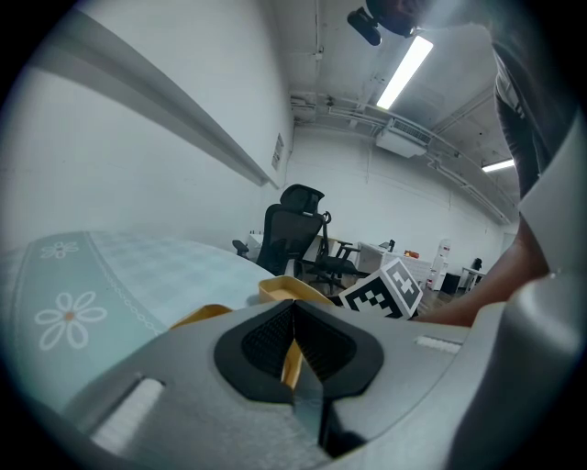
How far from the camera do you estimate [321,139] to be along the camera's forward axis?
2801mm

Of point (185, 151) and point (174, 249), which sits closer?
point (174, 249)

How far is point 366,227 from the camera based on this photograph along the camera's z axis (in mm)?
2873

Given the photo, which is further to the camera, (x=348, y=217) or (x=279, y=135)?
(x=348, y=217)

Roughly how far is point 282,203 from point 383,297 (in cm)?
83.9

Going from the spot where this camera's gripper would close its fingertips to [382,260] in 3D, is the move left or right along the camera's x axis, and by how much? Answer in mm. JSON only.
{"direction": "right", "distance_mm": 1339}

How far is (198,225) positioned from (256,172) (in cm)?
123.8

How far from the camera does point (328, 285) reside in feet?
7.01

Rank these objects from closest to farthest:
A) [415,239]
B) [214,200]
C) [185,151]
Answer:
1. [185,151]
2. [214,200]
3. [415,239]

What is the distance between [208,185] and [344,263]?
1910 mm

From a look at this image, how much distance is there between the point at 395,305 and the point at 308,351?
106 mm

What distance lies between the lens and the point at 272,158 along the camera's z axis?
2104 mm

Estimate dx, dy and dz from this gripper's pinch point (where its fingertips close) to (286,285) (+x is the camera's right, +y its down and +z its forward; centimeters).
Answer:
(-2.5, 9.9, 27.0)

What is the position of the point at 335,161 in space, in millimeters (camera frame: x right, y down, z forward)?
(947, -1576, 2819)

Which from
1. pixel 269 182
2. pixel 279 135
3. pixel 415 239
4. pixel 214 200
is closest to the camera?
pixel 214 200

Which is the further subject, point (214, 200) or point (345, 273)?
point (345, 273)

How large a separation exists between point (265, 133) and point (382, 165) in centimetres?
266.9

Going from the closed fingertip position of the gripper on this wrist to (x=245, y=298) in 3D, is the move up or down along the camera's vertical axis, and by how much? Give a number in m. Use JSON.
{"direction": "down", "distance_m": 0.113}

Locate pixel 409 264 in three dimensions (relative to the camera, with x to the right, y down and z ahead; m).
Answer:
(1.865, 0.529, 1.797)

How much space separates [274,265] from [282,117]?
2.36m

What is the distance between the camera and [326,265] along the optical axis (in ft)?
6.02

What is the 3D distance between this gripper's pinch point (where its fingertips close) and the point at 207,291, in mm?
299

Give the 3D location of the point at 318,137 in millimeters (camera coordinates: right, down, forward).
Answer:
(599, -2178, 2801)

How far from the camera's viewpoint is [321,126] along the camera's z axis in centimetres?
265.0

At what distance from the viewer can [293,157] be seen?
292.8cm

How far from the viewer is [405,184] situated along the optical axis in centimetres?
265.4

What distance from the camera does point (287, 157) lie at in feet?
9.35
